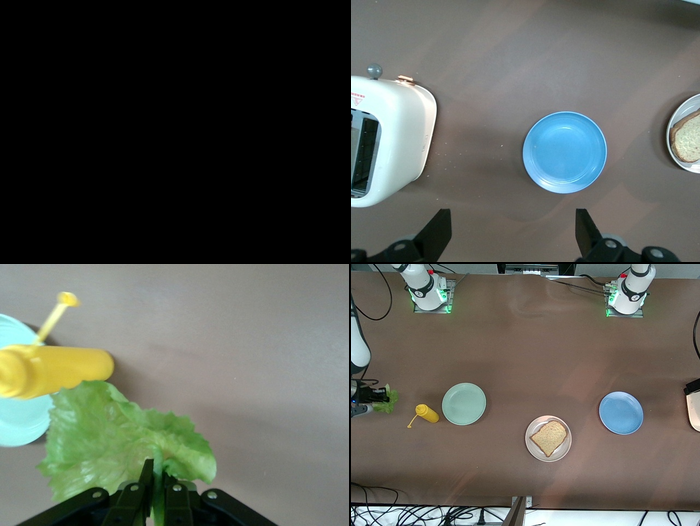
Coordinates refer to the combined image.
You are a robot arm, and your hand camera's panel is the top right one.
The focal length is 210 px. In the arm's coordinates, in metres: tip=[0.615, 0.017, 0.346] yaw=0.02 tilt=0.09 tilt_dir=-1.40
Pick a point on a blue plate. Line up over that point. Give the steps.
Blue plate: pixel (565, 151)
Where the gripper would land: (521, 133)
Gap right in the picture ≈ 0.108 m
Gap up in the picture ≈ -0.046 m
Picture right, in the arm's axes = (cos(yaw), sin(yaw)) = (cos(0.02), sin(0.02)) = (1.000, 0.020)
Picture up, in the arm's axes = (-sin(yaw), cos(yaw)) = (-0.020, 1.000)
Move = gap right × picture right + gap up × picture up = 0.108 × (1.000, 0.020) + (-0.046) × (-0.020, 1.000) = (0.109, -0.044) m
New position = tip + move = (0.615, 0.017) + (0.109, -0.044) = (0.724, -0.027) m
Distance to move = √(0.109² + (-0.044)²) = 0.118 m
Already lined up (within 0.02 m)? 0.118 ≥ 0.02, so no
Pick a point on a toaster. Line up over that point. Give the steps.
Toaster: pixel (400, 137)
Where the gripper would land: (521, 133)
Gap right in the picture ≈ -0.206 m
Gap up in the picture ≈ 0.024 m
Picture right, in the arm's axes = (cos(yaw), sin(yaw)) = (cos(0.02), sin(0.02)) = (1.000, 0.020)
Picture up, in the arm's axes = (-sin(yaw), cos(yaw)) = (-0.020, 1.000)
Move = gap right × picture right + gap up × picture up = -0.206 × (1.000, 0.020) + 0.024 × (-0.020, 1.000) = (-0.206, 0.020) m
New position = tip + move = (0.615, 0.017) + (-0.206, 0.020) = (0.409, 0.037) m
Distance to move = √((-0.206)² + 0.020²) = 0.207 m
Already lined up (within 0.02 m)? 0.207 ≥ 0.02, so no
